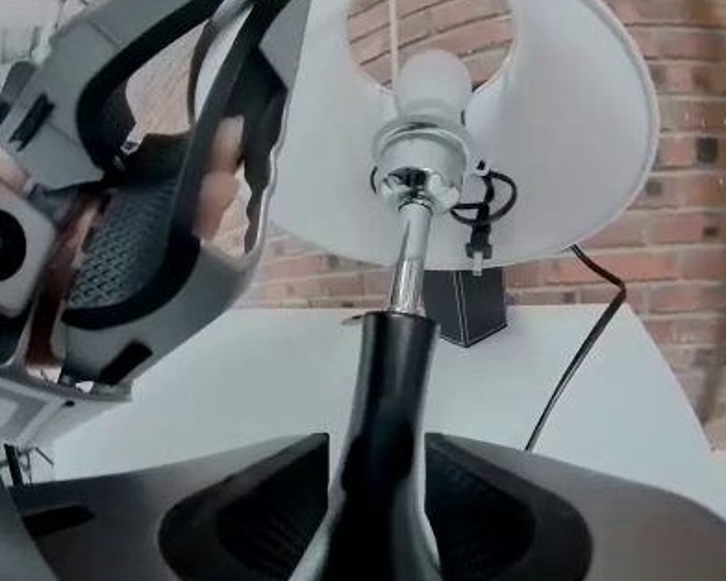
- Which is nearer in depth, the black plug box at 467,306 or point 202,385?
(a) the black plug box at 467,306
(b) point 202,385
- (a) the black plug box at 467,306
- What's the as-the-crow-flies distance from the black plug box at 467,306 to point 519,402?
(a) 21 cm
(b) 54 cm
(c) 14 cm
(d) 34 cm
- (c) 14 cm
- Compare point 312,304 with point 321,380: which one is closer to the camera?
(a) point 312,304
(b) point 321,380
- (b) point 321,380
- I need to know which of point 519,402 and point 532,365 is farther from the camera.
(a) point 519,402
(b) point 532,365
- (b) point 532,365
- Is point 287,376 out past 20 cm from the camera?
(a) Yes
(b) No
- (a) Yes
